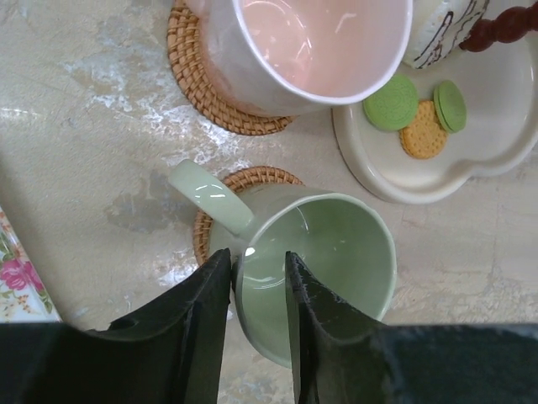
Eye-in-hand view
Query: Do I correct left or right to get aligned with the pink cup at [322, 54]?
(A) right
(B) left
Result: (A)
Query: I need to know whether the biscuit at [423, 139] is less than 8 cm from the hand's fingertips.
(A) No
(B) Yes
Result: (A)
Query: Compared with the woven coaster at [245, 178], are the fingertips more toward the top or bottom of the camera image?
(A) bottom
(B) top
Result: (A)
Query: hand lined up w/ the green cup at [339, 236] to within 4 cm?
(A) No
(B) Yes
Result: (A)
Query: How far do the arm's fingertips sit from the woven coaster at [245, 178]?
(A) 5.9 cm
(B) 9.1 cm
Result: (B)
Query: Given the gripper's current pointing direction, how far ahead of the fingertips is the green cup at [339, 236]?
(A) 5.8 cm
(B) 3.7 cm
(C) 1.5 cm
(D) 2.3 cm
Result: (B)
